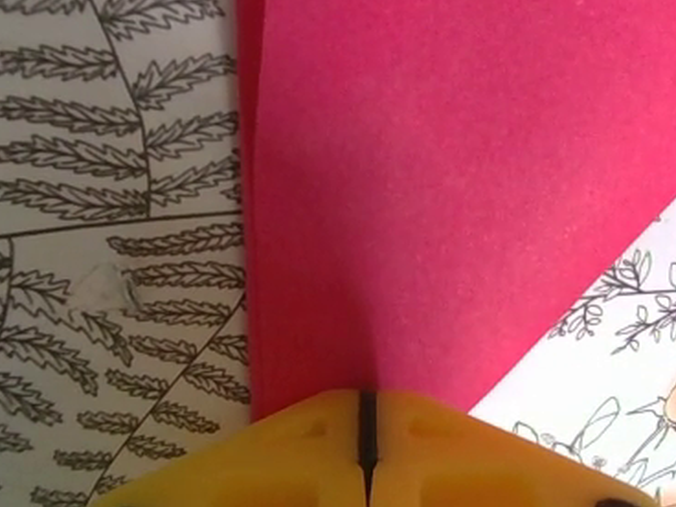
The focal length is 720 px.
| jaw tips to the paper near (484, 114) forward along the approach axis (meters) | 0.009 |
| horizontal and vertical gripper correction for the paper near (484, 114) (meters) | 0.014 to the right and 0.040 up |
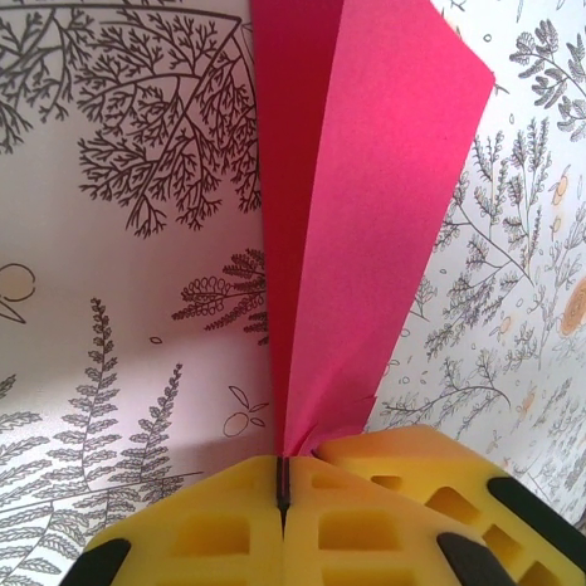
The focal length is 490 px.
| jaw tips to the paper near (410, 89) forward along the approach axis (meters) | 0.074 |
| horizontal and vertical gripper correction for the paper near (410, 89) (meters) | 0.035 to the right and 0.066 up |
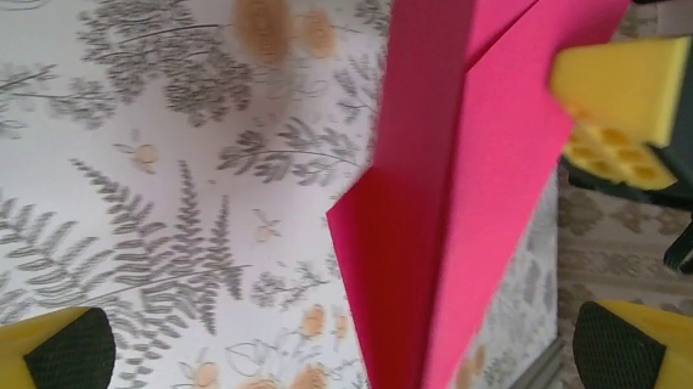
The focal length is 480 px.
| jaw tips to the paper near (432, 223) forward along the approach axis (meters) | 0.048 |
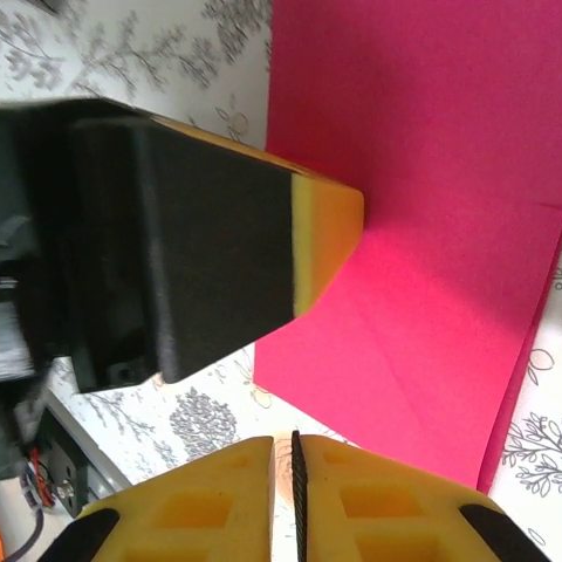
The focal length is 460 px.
| jaw tips to the red sheet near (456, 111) forward along the approach axis (meters) | 0.051 |
